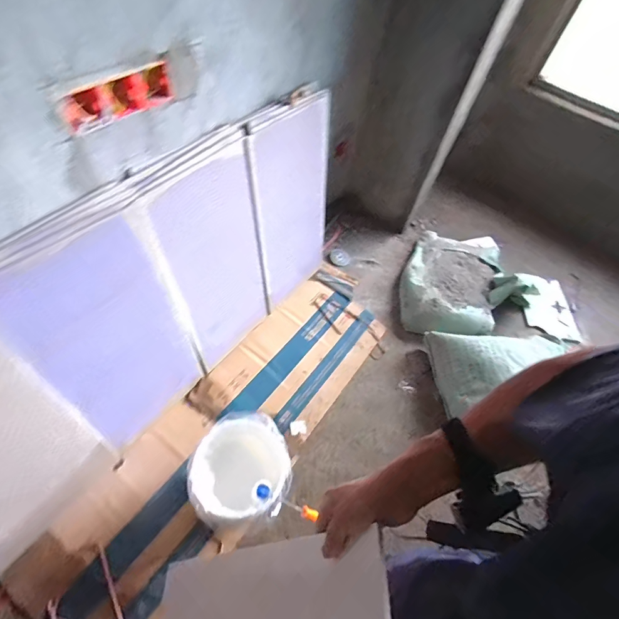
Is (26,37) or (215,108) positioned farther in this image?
(215,108)

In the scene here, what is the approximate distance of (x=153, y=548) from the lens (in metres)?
1.199

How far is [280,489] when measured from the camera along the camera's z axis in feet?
3.516

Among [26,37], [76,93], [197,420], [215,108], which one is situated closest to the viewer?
[26,37]

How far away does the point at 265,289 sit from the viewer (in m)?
1.560

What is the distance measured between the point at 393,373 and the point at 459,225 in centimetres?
94.9

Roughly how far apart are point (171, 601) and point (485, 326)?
5.092 ft

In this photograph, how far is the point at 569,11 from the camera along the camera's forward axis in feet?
4.246

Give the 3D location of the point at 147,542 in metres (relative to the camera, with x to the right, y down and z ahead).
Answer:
(-0.526, 0.755, 1.201)

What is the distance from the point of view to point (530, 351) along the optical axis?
5.233 ft

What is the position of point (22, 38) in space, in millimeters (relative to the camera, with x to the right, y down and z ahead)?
(-471, -445, 608)

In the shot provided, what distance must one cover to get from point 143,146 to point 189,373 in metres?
0.874

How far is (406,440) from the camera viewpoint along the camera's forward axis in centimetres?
139.6

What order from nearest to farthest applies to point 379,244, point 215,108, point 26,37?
point 26,37
point 215,108
point 379,244

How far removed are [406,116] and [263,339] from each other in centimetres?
126.9

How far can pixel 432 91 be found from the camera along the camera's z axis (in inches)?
65.55

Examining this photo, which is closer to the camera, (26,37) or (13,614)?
(26,37)

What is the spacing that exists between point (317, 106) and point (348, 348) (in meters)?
0.960

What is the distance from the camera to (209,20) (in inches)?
32.91

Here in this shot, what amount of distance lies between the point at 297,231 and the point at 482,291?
923 mm

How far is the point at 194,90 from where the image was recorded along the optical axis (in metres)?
0.921

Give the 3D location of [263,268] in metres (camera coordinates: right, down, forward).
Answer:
(-0.183, -0.163, 1.469)

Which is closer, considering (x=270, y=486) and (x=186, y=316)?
(x=270, y=486)
